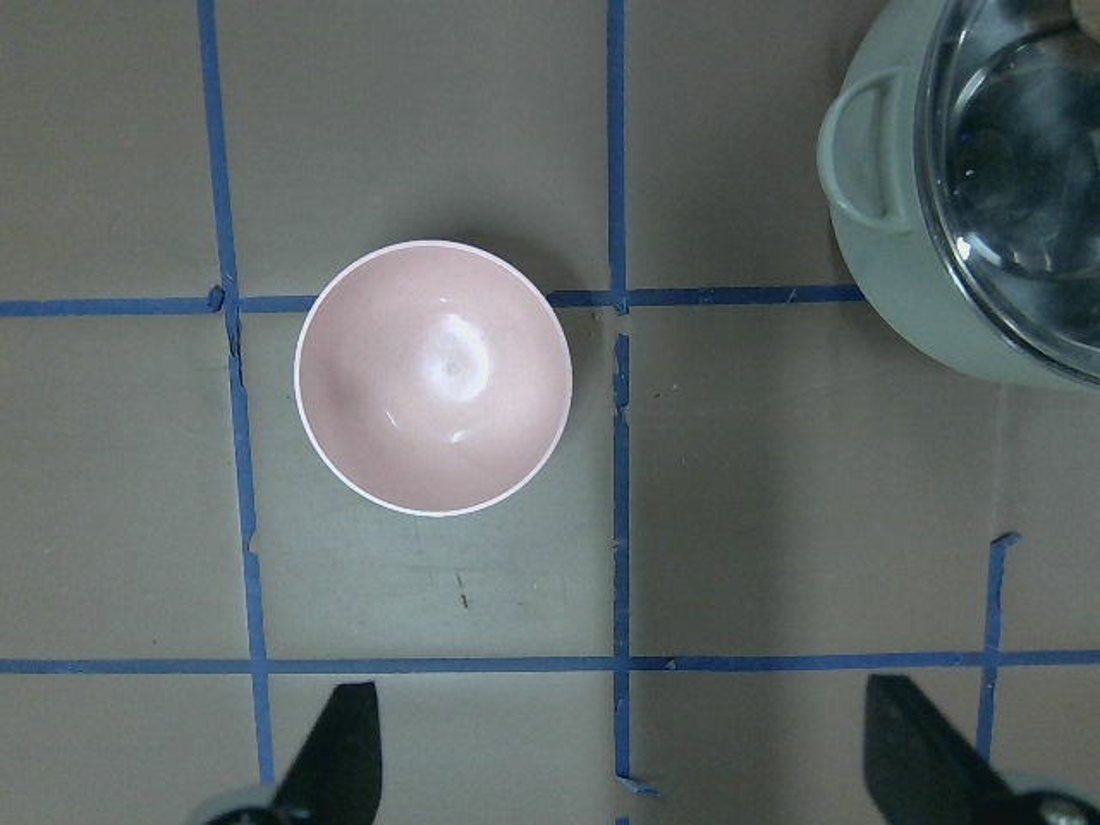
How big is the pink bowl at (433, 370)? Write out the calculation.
Real size ≈ 14.8 cm
Opposite edges: (294, 378), (571, 378)
Size in the image = 571 - 294 = 277 px
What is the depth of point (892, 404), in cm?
49.3
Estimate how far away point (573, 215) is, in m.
0.480
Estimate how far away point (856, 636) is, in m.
0.518
